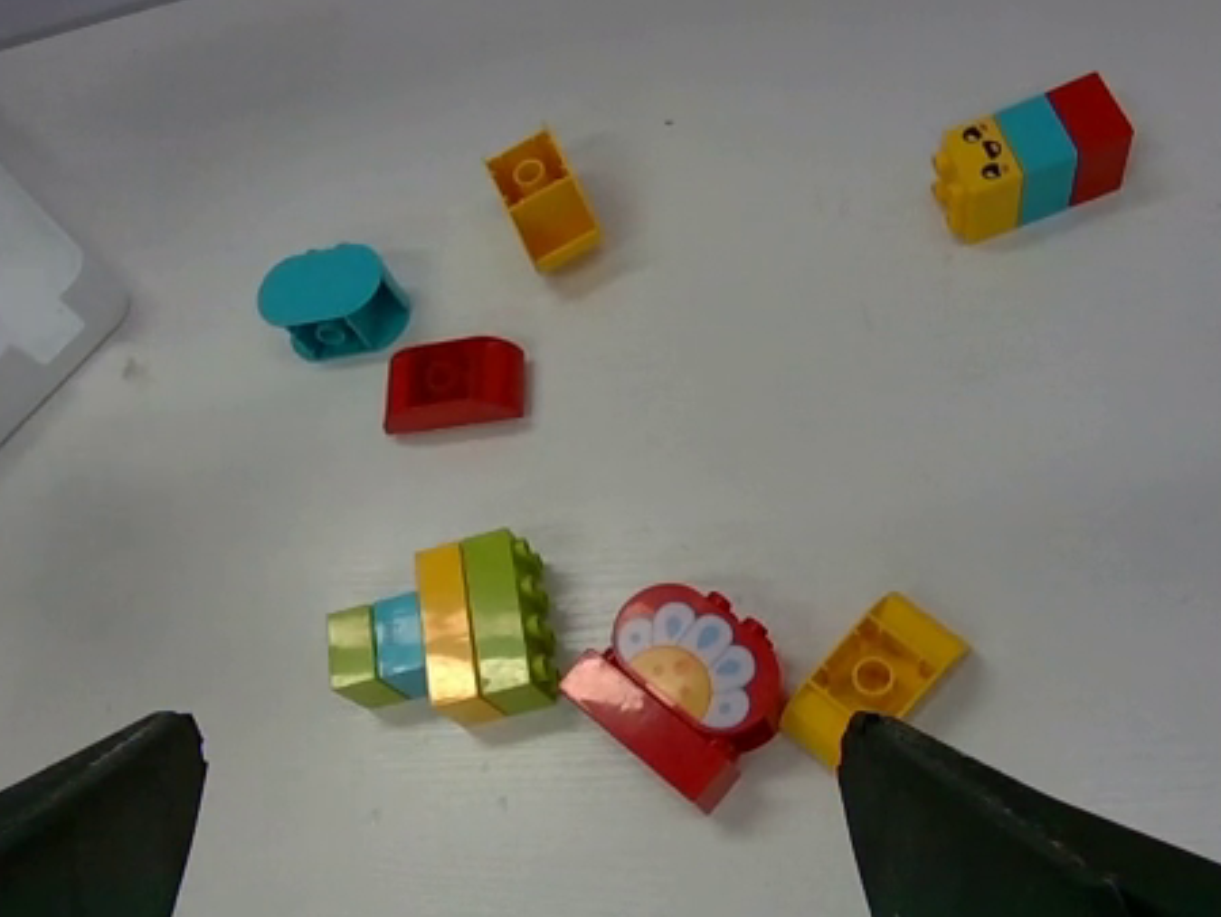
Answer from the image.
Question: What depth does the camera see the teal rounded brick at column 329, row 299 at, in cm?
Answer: ~47.0 centimeters

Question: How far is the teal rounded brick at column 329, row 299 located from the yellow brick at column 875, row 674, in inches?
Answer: ~11.0 inches

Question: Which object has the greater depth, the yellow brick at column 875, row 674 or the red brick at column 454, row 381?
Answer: the red brick

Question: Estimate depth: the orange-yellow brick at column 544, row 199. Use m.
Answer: ~0.436 meters

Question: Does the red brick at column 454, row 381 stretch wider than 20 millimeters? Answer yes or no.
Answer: yes

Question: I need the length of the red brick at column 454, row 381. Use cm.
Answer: ~5.9 centimeters

